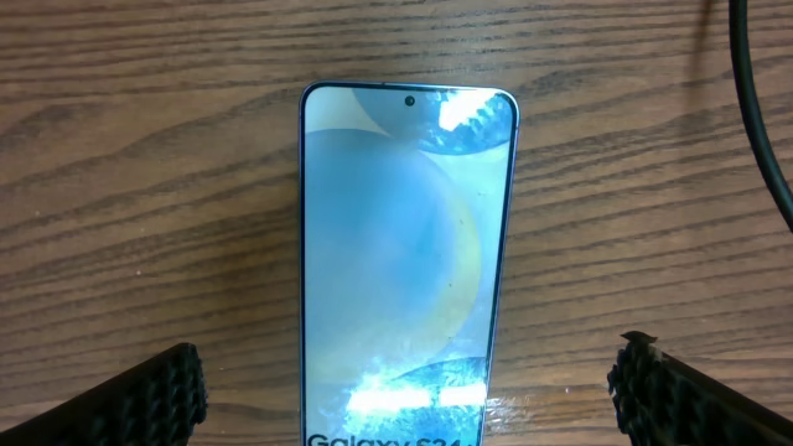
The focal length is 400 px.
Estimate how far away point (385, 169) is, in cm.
14.1
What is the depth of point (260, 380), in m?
0.169
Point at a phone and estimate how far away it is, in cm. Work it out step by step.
Position in the image: (409, 144)
Edge pixels: (301, 263), (499, 268)
Apparent size = sqrt((499 - 301)^2 + (268 - 263)^2) = 198 px
True size: about 7.4 cm
Distance = focal length * true size / apparent size = 400 * 7.4 / 198 = 14.9 cm
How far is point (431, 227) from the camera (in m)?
0.146
